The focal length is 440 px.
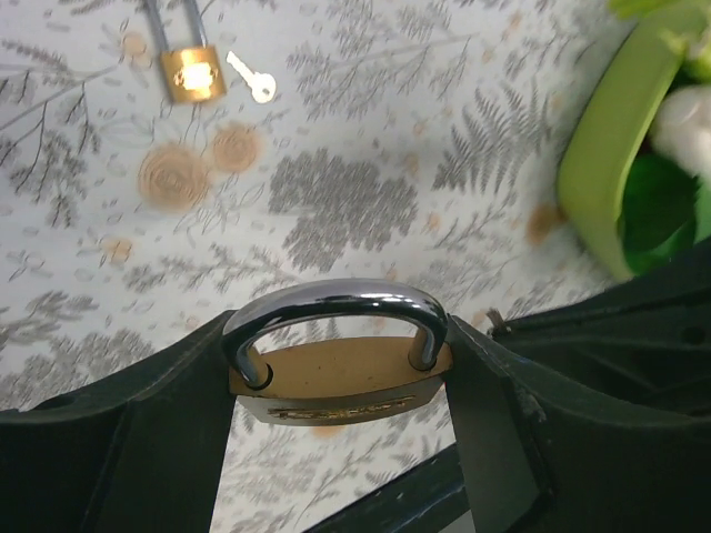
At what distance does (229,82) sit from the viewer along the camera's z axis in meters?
0.255

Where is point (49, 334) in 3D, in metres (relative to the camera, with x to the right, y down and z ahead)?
(-0.168, 0.036, 0.244)

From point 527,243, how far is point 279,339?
0.284 metres

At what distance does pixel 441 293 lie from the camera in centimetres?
40.8

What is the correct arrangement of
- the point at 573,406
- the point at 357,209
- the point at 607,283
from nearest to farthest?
the point at 573,406, the point at 357,209, the point at 607,283

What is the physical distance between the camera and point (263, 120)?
272 mm

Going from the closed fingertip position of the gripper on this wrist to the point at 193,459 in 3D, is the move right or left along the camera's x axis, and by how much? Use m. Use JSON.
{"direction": "left", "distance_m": 0.035}

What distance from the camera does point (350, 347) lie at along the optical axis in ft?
0.436

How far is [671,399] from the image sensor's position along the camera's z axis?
0.198 m

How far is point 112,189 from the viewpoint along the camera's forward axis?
23.9 centimetres

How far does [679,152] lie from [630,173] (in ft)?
0.124

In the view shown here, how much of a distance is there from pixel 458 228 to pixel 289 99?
0.194 m

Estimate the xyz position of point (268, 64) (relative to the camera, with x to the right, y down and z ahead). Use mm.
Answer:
(-48, -125, 263)

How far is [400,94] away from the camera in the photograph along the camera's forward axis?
32.0 cm

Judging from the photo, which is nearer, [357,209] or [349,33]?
[349,33]

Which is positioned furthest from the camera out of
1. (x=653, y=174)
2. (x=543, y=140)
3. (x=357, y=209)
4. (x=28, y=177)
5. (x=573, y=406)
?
(x=543, y=140)

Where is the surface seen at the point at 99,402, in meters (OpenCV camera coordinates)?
(-0.042, 0.022, 0.073)

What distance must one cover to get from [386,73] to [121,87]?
0.173 meters

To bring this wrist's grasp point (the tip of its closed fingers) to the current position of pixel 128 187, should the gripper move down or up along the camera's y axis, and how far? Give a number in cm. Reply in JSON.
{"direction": "up", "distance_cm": 6.5}

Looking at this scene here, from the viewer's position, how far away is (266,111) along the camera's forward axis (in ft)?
0.891

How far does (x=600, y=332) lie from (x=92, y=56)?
0.278 m

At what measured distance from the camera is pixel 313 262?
1.059ft

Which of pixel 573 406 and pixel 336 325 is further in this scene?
pixel 336 325

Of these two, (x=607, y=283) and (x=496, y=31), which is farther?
(x=607, y=283)

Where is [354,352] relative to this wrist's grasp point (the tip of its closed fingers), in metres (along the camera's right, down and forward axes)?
(0.004, 0.007, -0.019)

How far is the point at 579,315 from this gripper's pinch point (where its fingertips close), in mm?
120

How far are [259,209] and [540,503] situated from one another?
0.807 ft
